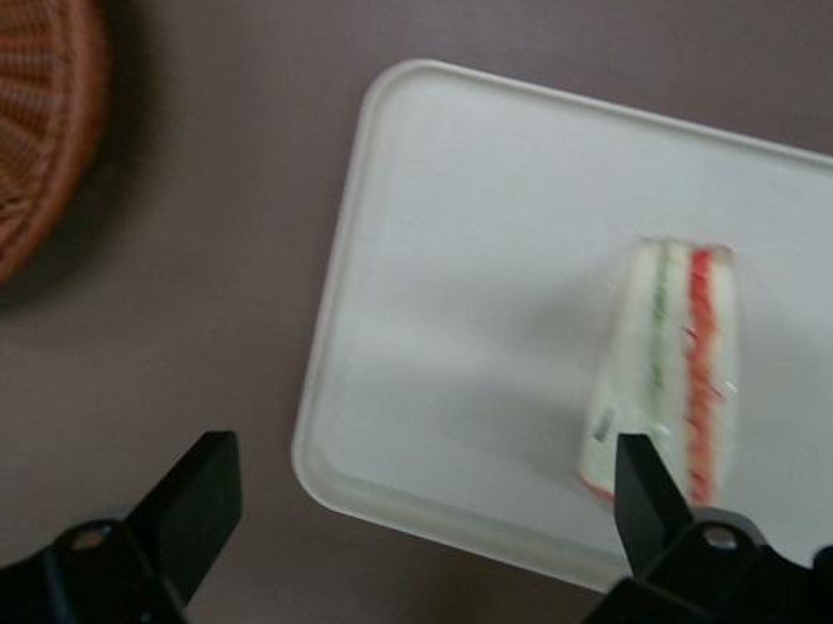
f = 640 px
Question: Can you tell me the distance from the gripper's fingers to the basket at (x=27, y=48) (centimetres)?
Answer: About 34.8 centimetres from the basket at (x=27, y=48).

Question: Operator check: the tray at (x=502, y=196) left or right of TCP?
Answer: Looks like right.

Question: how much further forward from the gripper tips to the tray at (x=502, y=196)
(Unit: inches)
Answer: 7.7 inches along the approach axis.

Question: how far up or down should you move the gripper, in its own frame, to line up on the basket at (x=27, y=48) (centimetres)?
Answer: It's 12.4 centimetres up in the gripper's frame.

